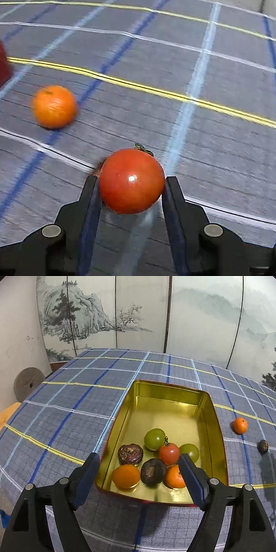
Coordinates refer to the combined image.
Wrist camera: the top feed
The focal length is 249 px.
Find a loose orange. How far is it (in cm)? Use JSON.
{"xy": [54, 106], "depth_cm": 20.9}
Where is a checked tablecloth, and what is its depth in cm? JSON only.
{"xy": [254, 96], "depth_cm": 25.5}
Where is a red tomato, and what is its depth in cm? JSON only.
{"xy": [132, 181], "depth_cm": 10.4}
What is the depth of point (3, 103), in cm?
25.4
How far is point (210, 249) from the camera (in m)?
0.070
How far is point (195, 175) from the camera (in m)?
0.190
